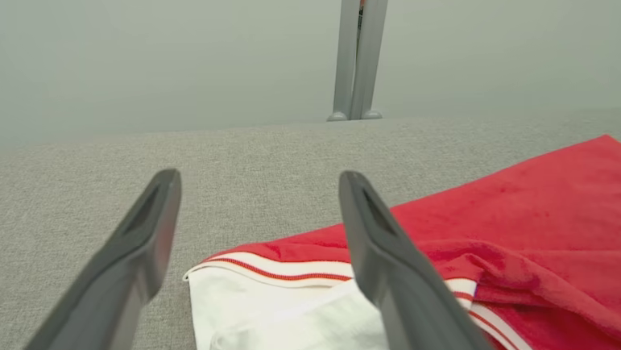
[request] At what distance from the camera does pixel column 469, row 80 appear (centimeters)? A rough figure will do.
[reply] That's 78 cm.
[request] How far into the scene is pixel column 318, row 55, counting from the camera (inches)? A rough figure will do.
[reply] Looks like 28 in.
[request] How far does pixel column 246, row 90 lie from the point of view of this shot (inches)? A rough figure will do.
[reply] Somewhere near 28 in.
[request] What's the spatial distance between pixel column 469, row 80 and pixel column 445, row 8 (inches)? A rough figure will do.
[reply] roughly 6 in
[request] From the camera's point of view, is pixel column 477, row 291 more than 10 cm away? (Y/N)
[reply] Y.
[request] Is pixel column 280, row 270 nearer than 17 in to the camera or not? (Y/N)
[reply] Y.
